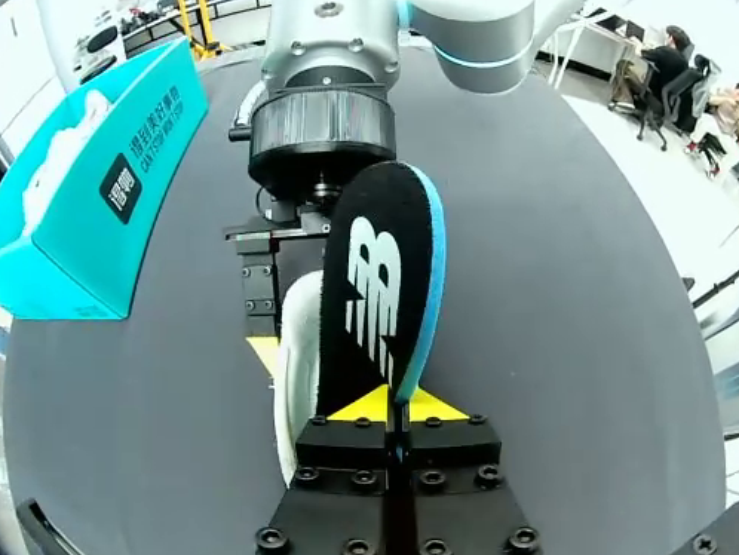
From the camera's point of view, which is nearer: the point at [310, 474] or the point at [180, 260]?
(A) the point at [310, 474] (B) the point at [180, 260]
(A)
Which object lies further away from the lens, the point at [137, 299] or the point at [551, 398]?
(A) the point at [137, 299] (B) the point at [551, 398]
(A)
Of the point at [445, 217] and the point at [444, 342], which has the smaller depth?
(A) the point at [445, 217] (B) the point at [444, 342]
(B)
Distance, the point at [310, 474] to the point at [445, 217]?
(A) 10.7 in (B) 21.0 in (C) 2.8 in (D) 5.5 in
(A)
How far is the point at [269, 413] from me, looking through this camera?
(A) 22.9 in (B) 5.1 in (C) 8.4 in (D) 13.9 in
(C)
